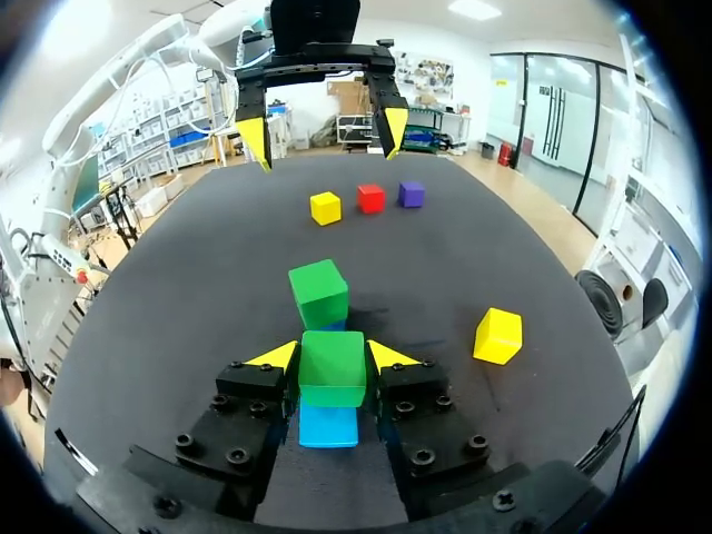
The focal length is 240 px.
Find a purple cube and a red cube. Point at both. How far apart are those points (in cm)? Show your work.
Purple cube: pixel (412, 191), depth ≈ 32.4 cm
Red cube: pixel (372, 197), depth ≈ 31.4 cm
Difference across the image ≈ 6.3 cm
Depth difference = 32.4 − 31.4 = 1.0 cm
Distance = √(difference across the image² + depth difference²) = √(6.3² + 1.0²) = 6.4 cm
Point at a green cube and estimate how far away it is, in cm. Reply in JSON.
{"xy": [332, 364], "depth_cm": 9.7}
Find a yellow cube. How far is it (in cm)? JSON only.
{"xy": [497, 339], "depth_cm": 13.3}
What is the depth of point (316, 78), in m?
0.164
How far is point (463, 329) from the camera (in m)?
0.173
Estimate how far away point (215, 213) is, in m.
0.349
